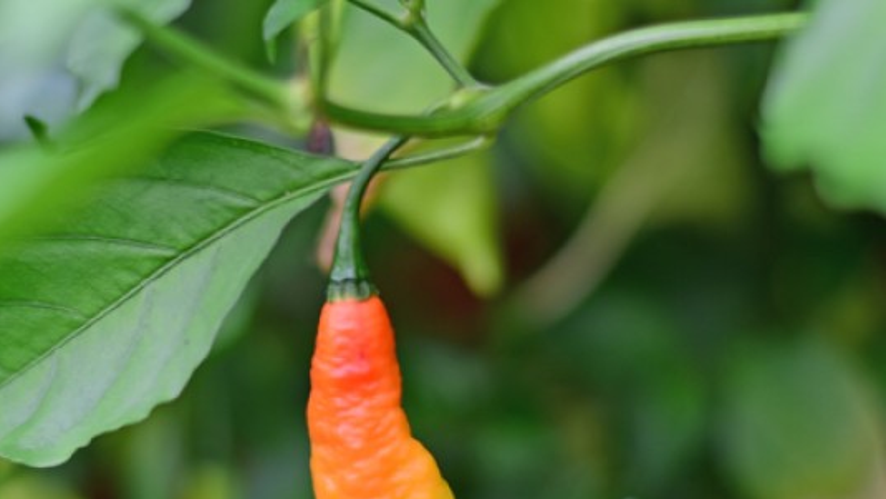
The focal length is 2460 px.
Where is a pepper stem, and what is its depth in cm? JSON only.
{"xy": [350, 232], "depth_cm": 31.0}
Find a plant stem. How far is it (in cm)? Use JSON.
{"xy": [568, 70], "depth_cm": 31.1}
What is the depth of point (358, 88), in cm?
40.2
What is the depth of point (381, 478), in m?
0.310
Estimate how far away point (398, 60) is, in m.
0.399
